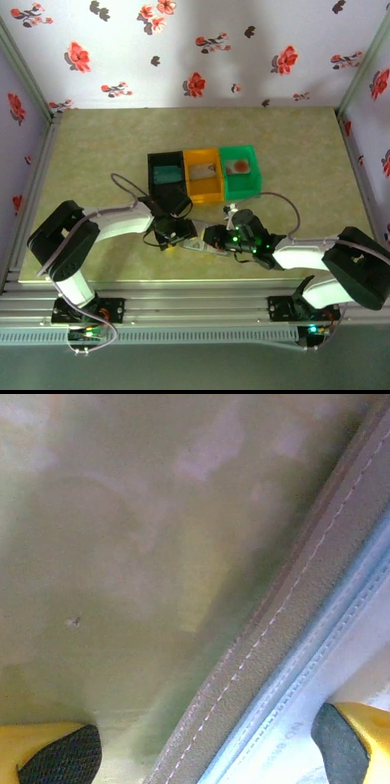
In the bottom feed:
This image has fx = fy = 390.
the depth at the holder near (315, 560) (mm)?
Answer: ~69 millimeters
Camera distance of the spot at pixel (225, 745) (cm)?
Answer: ~8.5 centimeters
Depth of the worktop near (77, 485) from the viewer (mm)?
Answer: ~51 millimeters
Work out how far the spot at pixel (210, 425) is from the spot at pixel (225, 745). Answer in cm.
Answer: ~6.5 centimeters
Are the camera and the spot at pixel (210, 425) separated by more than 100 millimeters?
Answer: no
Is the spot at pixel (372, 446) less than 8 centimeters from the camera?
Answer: yes
